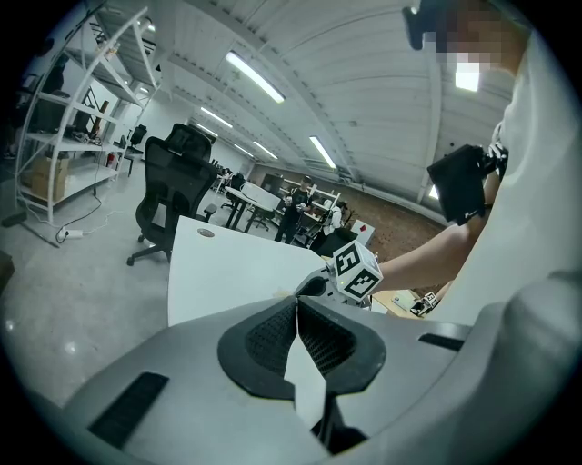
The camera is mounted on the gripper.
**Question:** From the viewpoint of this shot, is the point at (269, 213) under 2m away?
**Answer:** No

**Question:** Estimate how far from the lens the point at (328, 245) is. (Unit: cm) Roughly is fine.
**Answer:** Around 200cm

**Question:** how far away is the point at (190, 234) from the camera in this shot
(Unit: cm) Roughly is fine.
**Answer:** Around 35cm

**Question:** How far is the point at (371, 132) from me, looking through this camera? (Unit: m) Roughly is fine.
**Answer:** Around 2.02m

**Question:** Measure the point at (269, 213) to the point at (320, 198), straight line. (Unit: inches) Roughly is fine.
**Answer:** Around 70in

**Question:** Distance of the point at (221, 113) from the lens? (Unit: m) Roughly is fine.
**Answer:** Around 3.59m

